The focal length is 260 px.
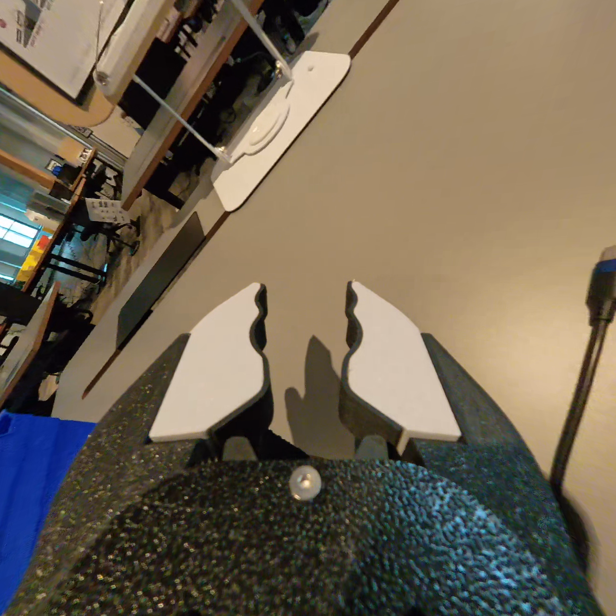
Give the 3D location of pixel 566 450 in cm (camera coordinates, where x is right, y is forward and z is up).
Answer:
(9.9, 10.0, -5.5)

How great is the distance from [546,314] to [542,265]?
0.97 inches

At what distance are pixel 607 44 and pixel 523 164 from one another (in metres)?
0.074

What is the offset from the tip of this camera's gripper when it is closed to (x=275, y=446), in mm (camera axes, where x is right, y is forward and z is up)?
(-22, 36, -106)

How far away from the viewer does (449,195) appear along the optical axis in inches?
6.50

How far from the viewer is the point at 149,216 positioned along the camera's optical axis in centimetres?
373.2

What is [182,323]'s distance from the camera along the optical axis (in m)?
0.324

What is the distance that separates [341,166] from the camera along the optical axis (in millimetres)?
240

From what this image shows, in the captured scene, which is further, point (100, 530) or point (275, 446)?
point (275, 446)

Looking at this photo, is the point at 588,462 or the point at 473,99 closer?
the point at 588,462

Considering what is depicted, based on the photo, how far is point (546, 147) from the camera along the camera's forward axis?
0.458 feet

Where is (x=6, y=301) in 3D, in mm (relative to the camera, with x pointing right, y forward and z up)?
(-2535, 2171, 55)

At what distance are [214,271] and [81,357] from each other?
17.89 inches

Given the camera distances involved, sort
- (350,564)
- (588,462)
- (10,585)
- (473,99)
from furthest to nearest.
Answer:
(10,585) > (473,99) > (588,462) > (350,564)

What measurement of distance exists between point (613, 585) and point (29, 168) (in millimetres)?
7349

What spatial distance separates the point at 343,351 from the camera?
6.86 inches

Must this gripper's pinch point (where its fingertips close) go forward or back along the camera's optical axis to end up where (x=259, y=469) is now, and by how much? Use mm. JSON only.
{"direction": "back", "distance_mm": 92}

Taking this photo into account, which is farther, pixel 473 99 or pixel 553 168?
pixel 473 99

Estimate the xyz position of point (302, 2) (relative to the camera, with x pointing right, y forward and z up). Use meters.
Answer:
(-0.035, 1.515, 1.793)

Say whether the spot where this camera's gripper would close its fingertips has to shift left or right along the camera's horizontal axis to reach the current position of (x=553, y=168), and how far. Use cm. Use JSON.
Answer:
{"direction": "right", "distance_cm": 12.8}

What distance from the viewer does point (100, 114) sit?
0.312 metres

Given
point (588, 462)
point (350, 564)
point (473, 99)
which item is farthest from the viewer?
point (473, 99)

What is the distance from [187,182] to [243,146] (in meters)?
3.338

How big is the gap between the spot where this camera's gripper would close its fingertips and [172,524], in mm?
113

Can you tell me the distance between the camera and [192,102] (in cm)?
119.1

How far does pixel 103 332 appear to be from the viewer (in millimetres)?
512

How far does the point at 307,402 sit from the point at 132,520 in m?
0.139
